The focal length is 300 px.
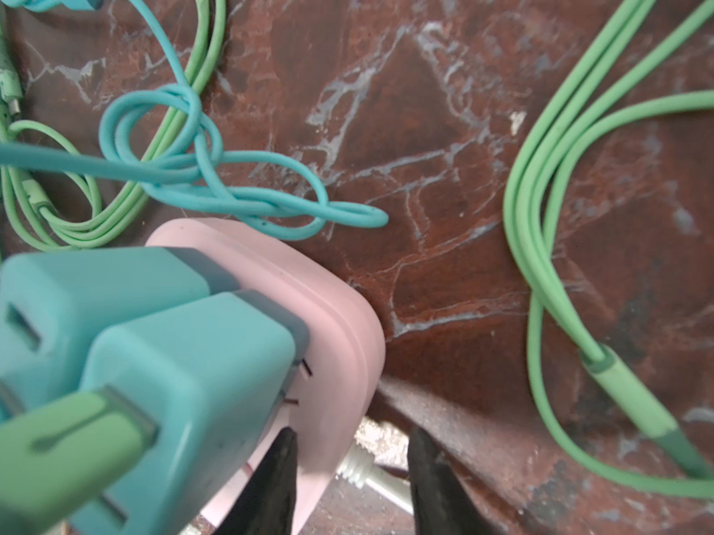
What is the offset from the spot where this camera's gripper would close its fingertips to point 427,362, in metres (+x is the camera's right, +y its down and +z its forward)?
(0.029, -0.018, 0.018)

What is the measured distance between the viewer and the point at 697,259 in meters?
0.086

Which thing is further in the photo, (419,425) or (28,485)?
(419,425)

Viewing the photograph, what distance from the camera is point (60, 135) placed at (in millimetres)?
147

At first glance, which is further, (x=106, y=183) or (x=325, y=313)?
(x=106, y=183)

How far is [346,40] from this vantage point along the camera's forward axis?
110 millimetres

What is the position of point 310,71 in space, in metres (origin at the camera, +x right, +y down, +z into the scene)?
(-0.018, -0.070, 0.115)

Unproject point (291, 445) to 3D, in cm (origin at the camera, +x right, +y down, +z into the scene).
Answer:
(-1.9, 4.7, 8.5)

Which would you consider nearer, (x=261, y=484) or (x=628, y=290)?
(x=261, y=484)

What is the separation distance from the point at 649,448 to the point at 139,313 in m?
0.146

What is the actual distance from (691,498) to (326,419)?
0.111 meters

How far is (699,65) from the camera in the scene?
83 mm

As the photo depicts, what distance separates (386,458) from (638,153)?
0.127 meters

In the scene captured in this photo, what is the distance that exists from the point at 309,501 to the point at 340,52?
0.145 m

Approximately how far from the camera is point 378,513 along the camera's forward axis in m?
0.124

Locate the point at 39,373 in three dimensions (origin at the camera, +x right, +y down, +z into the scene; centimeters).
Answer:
(-6.2, 1.9, 5.7)

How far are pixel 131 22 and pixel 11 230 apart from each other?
14.7cm

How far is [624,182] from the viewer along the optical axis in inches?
3.54

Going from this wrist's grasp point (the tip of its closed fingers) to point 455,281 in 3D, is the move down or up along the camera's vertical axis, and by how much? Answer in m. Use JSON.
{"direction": "up", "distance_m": 0.046}

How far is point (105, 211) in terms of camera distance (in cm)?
14.2

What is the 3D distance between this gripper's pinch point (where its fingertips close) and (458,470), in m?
0.049

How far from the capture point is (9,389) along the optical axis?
6.0cm

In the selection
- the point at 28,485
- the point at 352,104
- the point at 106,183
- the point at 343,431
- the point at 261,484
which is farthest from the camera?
the point at 106,183

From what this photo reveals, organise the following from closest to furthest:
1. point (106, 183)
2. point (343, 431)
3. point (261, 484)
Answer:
point (261, 484) → point (343, 431) → point (106, 183)

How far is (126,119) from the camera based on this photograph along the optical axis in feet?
0.328

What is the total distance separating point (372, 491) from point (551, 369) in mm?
83

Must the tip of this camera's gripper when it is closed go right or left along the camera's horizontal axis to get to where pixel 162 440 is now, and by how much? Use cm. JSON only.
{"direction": "left", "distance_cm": 2.9}
